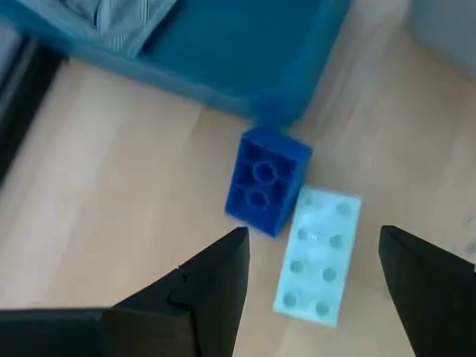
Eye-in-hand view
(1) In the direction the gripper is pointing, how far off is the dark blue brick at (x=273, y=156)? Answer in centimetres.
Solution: 5.7
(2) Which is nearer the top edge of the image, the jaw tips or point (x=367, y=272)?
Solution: The jaw tips.
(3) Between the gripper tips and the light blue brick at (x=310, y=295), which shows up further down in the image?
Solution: The light blue brick at (x=310, y=295).
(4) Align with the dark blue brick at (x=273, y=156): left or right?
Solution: left
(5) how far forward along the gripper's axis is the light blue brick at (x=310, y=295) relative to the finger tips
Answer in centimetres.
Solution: 3.4
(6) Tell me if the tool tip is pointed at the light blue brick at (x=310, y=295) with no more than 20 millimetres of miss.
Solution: No.
